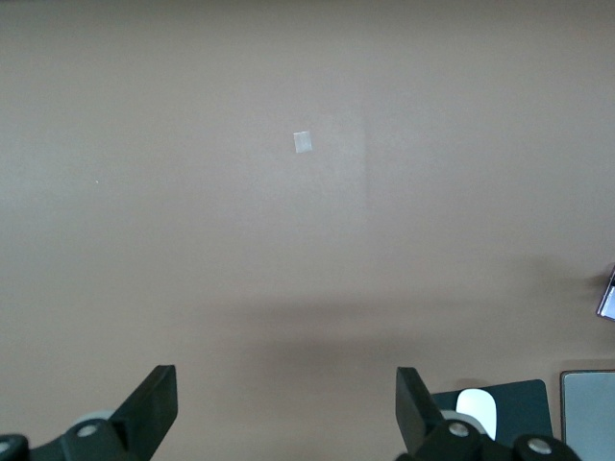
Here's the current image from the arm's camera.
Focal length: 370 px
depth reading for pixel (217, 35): 555 millimetres
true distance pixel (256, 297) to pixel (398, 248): 229 millimetres
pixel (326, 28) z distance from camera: 545 millimetres
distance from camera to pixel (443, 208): 550 millimetres
